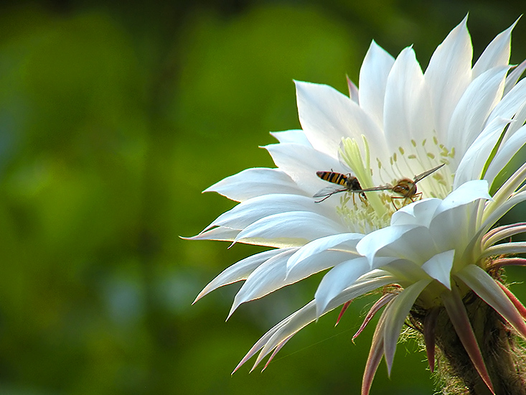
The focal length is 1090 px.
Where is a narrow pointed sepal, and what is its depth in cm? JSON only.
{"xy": [372, 363], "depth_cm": 21.8}
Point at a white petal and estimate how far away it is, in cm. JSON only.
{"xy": [449, 75], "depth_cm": 24.7}
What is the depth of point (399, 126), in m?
0.262
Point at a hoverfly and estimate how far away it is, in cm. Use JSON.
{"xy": [405, 186], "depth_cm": 25.2}
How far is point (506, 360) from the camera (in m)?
0.227
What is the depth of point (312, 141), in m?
0.265
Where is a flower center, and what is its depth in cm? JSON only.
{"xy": [393, 179], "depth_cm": 28.5}
